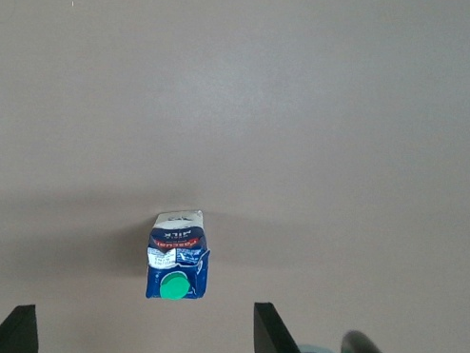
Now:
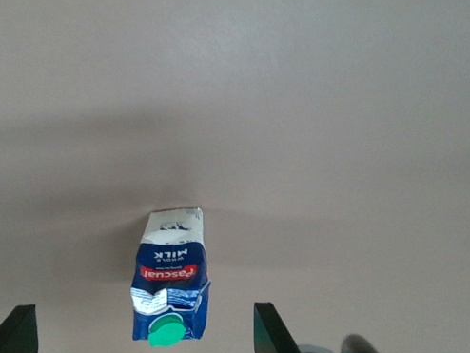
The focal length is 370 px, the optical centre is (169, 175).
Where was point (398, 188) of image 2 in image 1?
[365, 197]
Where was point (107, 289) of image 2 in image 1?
[119, 284]
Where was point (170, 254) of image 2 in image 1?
[177, 234]
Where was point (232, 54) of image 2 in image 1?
[227, 85]
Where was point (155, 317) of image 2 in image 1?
[166, 272]
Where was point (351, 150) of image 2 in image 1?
[325, 164]
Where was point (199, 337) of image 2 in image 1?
[200, 296]
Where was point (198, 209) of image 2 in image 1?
[199, 211]
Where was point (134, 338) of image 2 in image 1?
[147, 296]
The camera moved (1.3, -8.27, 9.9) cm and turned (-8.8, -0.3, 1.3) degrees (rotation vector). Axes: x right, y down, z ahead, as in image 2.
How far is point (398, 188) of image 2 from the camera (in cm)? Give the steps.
In image 1: (365, 197)
Lens distortion: small
Without the rotation = (365, 197) rotated by (8.8, 0.3, -1.3) degrees = (368, 136)
Parallax in y = 136 − 188 = -52 px
Pixels from centre = 136 − 175 = -39 px
Depth = (focal length × move down − pixels from centre × move ahead) ÷ parallax = (370 × (-8.27) − (-39) × 9.9) ÷ (-52) = (-3059.9 − (-386.1)) ÷ (-52) = -2673.8 ÷ (-52) = 51.4 cm
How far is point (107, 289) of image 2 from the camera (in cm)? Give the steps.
In image 1: (119, 284)
Lens distortion: small
Without the rotation = (119, 284) rotated by (8.8, 0.3, -1.3) degrees = (124, 225)
Parallax in y = 225 − 289 = -64 px
Pixels from centre = 225 − 175 = 50 px
Depth = (focal length × move down − pixels from centre × move ahead) ÷ parallax = (370 × (-8.27) − 50 × 9.9) ÷ (-64) = (-3059.9 − 495) ÷ (-64) = -3554.9 ÷ (-64) = 55.5 cm
